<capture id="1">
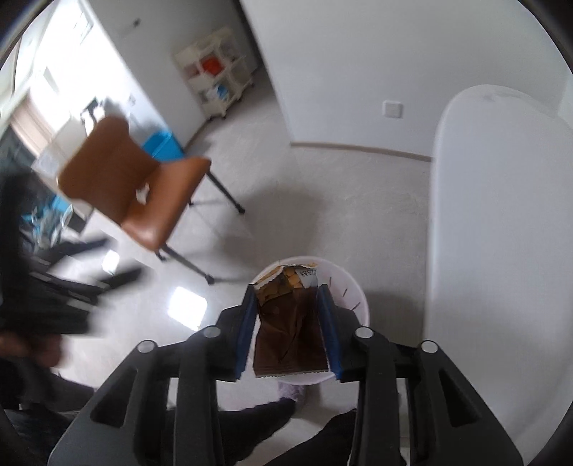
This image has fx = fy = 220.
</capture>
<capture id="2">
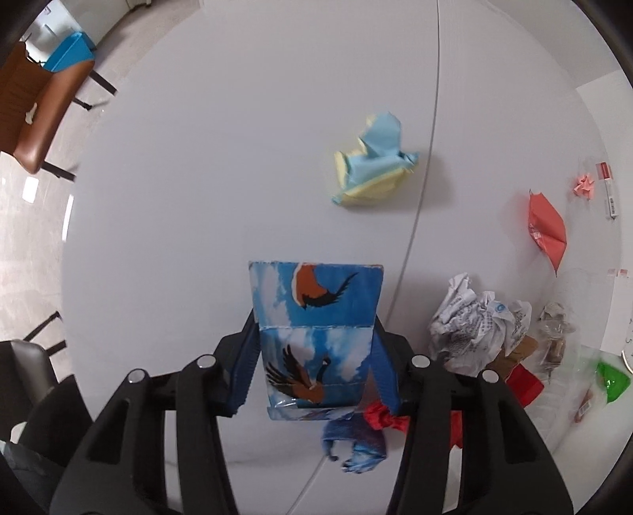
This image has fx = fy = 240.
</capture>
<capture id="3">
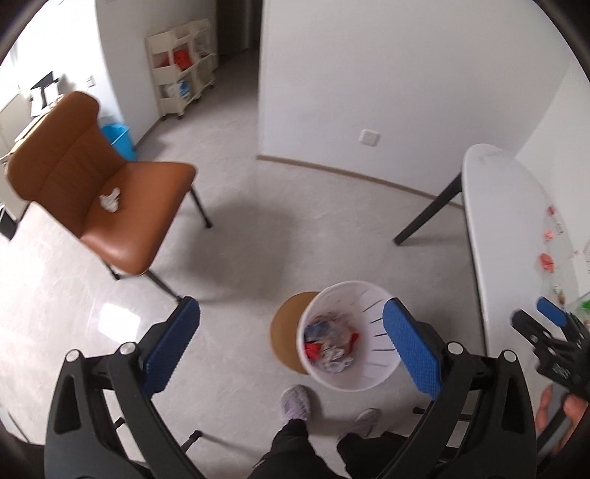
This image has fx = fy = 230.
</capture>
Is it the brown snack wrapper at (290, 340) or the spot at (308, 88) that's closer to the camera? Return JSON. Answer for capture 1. {"estimate": "brown snack wrapper at (290, 340)"}
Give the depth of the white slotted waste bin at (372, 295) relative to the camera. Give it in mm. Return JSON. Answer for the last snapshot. {"estimate_mm": 523}
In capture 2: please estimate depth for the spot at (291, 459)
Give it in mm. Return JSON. {"estimate_mm": 130}
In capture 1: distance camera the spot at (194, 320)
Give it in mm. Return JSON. {"estimate_mm": 1020}
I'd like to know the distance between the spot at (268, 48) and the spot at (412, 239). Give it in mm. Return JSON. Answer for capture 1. {"estimate_mm": 1163}
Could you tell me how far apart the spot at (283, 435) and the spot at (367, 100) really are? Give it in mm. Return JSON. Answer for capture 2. {"estimate_mm": 227}
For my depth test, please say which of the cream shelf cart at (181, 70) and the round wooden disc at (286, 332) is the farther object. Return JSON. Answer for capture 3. {"estimate": "cream shelf cart"}
